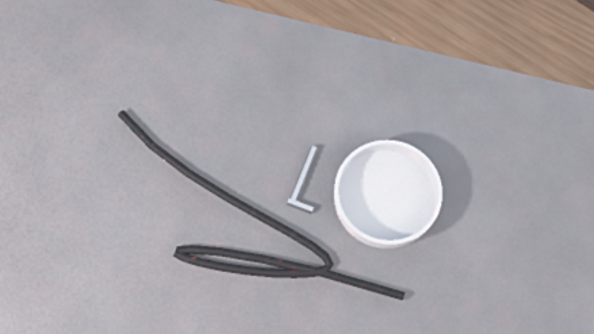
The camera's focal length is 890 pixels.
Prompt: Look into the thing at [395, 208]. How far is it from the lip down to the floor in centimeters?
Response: 1.5

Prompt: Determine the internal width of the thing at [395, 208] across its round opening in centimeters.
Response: 6.7

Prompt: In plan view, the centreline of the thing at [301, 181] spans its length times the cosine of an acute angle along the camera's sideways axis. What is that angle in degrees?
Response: 69

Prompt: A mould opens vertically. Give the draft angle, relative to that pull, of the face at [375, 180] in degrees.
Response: 90

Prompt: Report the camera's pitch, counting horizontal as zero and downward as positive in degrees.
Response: 74

